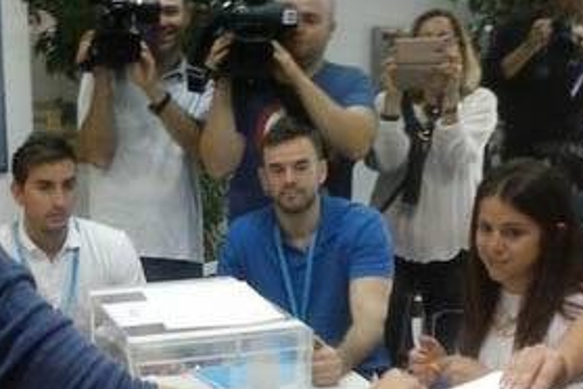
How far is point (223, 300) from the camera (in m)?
1.723
